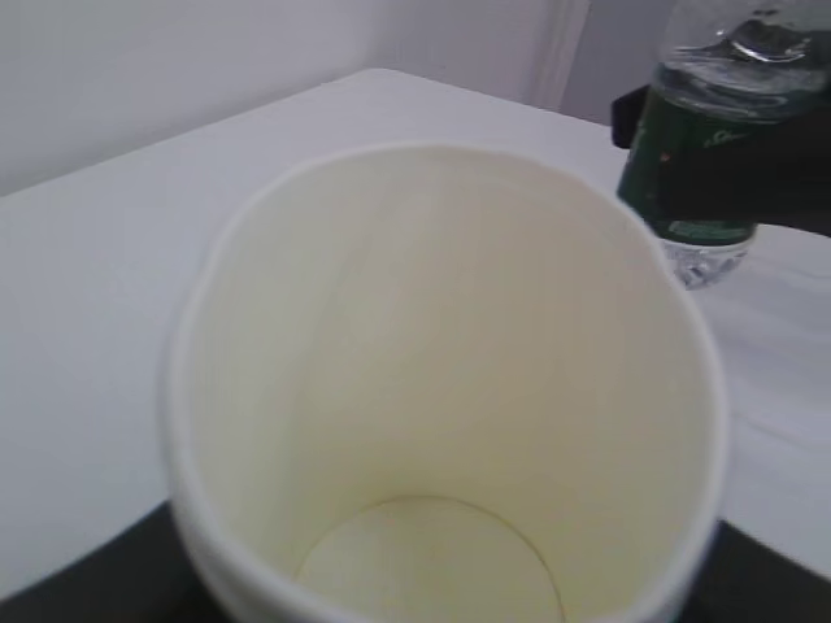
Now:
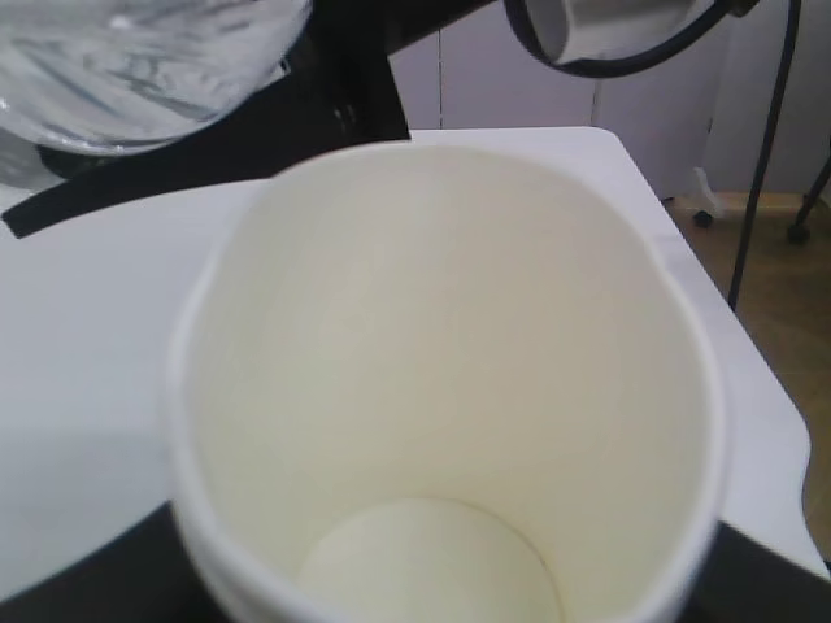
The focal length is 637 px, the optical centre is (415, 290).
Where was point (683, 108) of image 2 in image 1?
out of view
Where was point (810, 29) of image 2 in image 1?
out of view
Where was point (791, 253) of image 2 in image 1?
out of view
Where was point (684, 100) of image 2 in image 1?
out of view
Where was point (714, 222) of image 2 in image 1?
out of view
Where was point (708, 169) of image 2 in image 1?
out of view
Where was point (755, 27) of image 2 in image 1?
out of view
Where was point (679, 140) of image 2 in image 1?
out of view
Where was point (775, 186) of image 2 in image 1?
out of view
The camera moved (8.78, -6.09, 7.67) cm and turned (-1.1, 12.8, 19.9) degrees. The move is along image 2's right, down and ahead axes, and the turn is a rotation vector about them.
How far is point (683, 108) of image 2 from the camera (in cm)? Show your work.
Same point in image 1: out of view, so can't triangulate
Depth ≈ 167.9 cm
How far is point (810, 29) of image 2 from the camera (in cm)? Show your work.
Same point in image 1: out of view, so can't triangulate
Depth ≈ 161.0 cm
